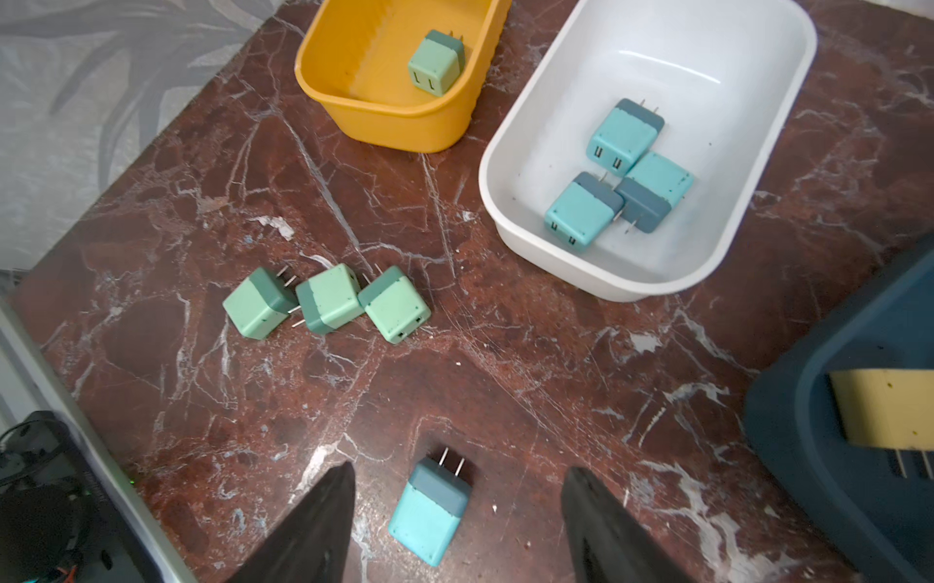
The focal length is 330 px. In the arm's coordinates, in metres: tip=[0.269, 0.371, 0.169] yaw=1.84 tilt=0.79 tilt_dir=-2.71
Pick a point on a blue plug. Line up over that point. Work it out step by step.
Blue plug: pixel (627, 132)
Going straight down, the gripper lands at: (492, 437)
Error right in the picture ≈ 0.116 m
Error up in the picture ≈ 0.218 m
Picture right, in the arm's axes = (cos(yaw), sin(yaw)) = (cos(1.84), sin(1.84)) = (-0.266, 0.964)
Picture up, in the arm's axes = (-sin(yaw), cos(yaw)) = (-0.964, -0.266)
Move = error right × picture right + error up × picture up = 0.116 × (-0.266, 0.964) + 0.218 × (-0.964, -0.266) = (-0.241, 0.054) m
New position = tip + move = (0.269, 0.371) + (-0.241, 0.054) = (0.028, 0.425) m
Length of the move = √((-0.241)² + 0.054²) = 0.247 m
Lined up already (within 0.02 m)? 0.247 ≥ 0.02, so no
